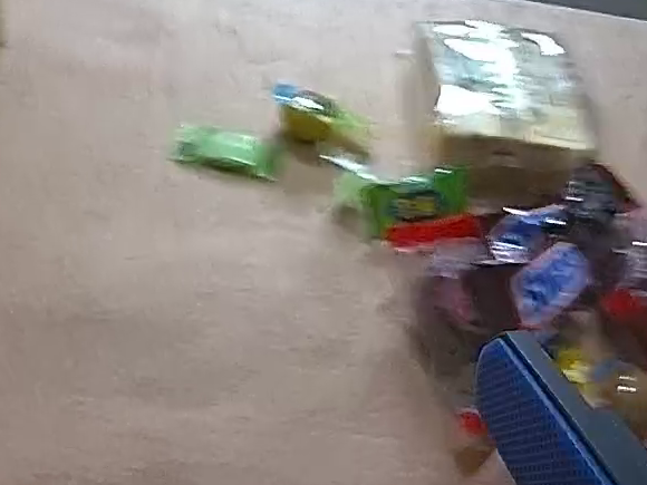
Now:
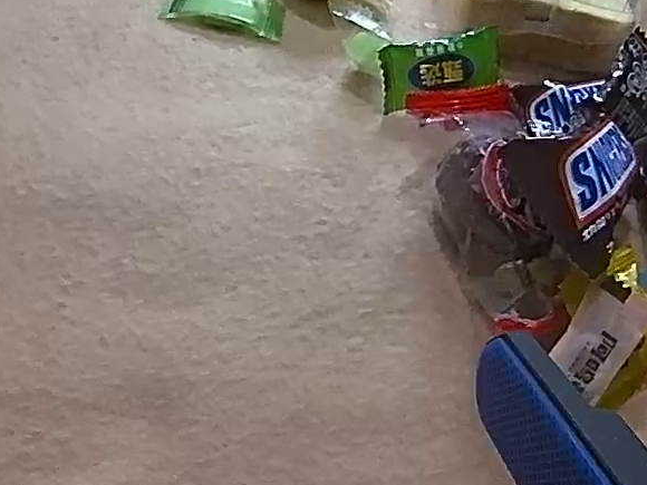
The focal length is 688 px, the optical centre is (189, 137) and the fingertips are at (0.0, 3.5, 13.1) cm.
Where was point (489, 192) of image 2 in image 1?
[453, 308]
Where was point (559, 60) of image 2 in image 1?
[523, 187]
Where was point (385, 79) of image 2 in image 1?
[368, 213]
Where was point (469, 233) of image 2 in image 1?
[437, 343]
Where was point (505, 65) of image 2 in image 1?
[473, 195]
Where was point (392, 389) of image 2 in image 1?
[374, 472]
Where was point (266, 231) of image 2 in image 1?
[264, 344]
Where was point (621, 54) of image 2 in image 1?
[574, 181]
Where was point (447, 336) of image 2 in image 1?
[420, 428]
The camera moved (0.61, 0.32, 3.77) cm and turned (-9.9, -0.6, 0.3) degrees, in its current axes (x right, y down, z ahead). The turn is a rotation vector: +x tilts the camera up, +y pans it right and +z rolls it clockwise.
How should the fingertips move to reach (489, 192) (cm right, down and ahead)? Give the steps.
In image 1: (453, 308)
Lens distortion: noticeable, but triangulation still works here
With the camera's turn undone = (453, 308) rotated by (9.9, 0.6, -0.3) degrees = (455, 185)
Parallax in x = 455 - 489 = -34 px
Pixels from centre = 455 - 189 = 266 px
Depth = (focal length * move right - pixels from centre * move ahead) / parallax = (688 * 0.61 - 266 * 3.77) / (-34) = (419.68 - 1002.82) / (-34) = -583.14 / (-34) = 17.2 cm
Right of the camera ~ 8.0 cm
Down from the camera ~ 1.5 cm
From the fingertips = (right, down, depth) - fingertips = (8.0, 1.5, 17.2) - (0.0, 3.5, 13.1) = (8.0, -2.0, 4.1) cm
Would the fingertips close on that exact spot? no
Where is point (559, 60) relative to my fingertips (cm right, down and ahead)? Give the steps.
In image 1: (523, 187)
Lens distortion: too large to triangulate
Depth by eye ~ 25.1 cm
Right of the camera ~ 15.1 cm
Down from the camera ~ -3.1 cm
From the fingertips = (right, down, depth) - fingertips = (15.1, -3.1, 25.1) - (0.0, 3.5, 13.1) = (15.1, -6.6, 12.0) cm
Would the fingertips close on that exact spot? no
